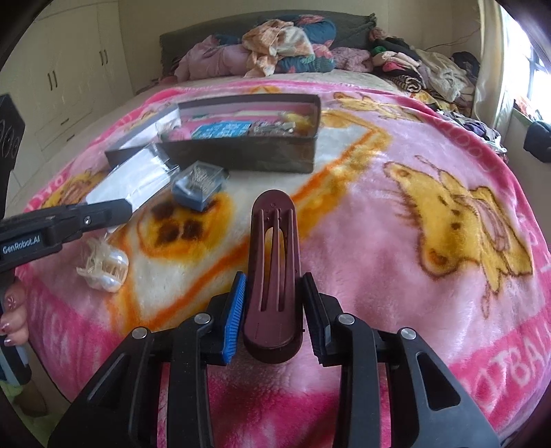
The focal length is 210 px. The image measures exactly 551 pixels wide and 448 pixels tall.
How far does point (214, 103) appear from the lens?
0.374 metres

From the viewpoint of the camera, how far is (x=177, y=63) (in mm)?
1422

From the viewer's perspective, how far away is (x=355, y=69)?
1.144m

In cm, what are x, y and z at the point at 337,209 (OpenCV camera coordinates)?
(5.2, -1.3, 16.5)

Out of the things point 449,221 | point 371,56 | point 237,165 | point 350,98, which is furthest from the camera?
point 371,56

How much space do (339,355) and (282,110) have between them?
39.6 centimetres

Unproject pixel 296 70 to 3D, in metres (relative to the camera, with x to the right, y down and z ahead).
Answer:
(0.125, -0.858, 0.934)

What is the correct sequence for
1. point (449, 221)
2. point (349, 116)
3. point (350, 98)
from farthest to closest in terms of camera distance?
point (350, 98) > point (349, 116) > point (449, 221)

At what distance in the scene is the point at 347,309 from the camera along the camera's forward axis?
0.113 metres

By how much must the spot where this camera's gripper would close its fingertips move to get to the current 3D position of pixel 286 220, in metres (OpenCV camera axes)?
(0.007, -0.040, 0.010)

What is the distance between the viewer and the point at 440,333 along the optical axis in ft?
0.285

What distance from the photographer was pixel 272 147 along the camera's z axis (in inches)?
7.60

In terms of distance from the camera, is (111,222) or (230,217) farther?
(230,217)

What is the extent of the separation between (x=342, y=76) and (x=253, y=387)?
125.9cm

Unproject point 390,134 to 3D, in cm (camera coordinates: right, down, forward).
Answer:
(18.9, -14.7, 28.1)

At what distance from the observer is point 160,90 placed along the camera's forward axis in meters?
1.105

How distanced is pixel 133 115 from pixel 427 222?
78.8cm

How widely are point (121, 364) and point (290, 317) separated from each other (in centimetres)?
7.5

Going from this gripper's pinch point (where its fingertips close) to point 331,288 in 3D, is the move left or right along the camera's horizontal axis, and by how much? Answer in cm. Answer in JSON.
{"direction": "right", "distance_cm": 3.5}

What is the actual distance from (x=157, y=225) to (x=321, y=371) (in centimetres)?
16.9

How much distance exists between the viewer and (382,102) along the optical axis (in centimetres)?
44.9

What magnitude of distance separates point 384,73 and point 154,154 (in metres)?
1.699

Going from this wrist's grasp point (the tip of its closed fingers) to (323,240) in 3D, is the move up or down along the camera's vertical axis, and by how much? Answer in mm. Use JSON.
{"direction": "up", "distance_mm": 26}

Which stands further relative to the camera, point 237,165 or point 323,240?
point 237,165

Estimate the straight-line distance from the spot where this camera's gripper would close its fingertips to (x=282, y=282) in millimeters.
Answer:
18

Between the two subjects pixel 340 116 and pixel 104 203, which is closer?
pixel 104 203

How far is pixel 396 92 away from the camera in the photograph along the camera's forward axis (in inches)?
25.93
